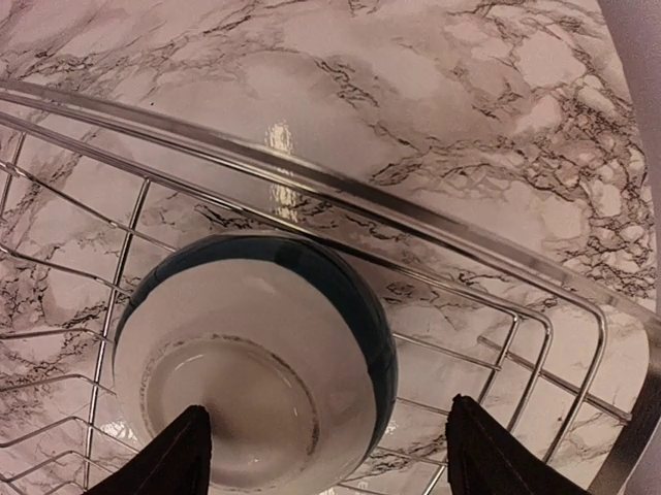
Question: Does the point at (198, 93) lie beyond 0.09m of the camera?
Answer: Yes.

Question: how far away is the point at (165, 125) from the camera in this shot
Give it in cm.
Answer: The camera is 18cm from the point at (165, 125).

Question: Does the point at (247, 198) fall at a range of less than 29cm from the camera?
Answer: Yes.

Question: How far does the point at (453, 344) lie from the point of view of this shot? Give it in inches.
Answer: The camera is 7in from the point at (453, 344).

